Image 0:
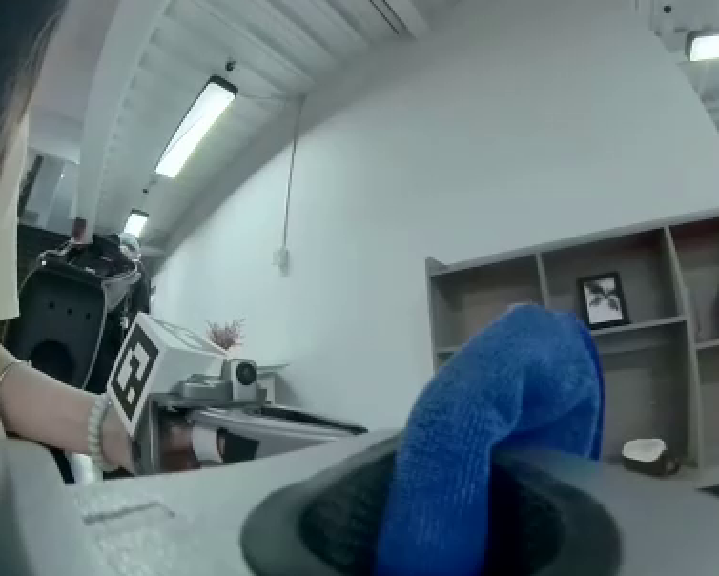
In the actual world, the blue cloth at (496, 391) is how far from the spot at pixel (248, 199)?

8.1 feet

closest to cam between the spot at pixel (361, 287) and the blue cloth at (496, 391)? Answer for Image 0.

the blue cloth at (496, 391)

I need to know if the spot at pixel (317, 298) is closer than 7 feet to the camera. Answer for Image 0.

yes

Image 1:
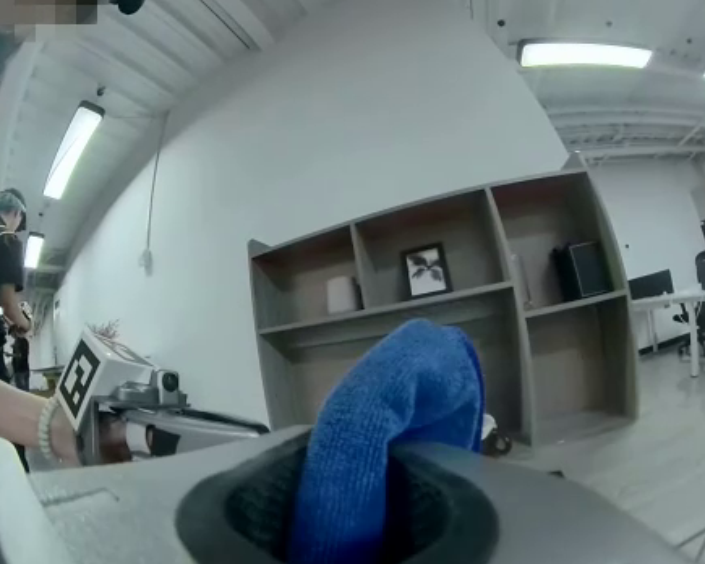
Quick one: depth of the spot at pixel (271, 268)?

2.4 feet

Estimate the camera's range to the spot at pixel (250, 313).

2.8 feet

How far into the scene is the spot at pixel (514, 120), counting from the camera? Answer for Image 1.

2.1 feet

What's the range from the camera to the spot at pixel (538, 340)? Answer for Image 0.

0.3 feet

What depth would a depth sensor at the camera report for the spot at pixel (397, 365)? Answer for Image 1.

0.3 feet

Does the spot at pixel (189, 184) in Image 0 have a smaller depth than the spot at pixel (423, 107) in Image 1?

no

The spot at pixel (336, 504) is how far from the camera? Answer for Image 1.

0.2 feet

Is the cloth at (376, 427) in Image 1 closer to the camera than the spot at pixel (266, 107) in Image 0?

yes

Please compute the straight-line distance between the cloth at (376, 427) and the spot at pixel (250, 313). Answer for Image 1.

2.9 feet

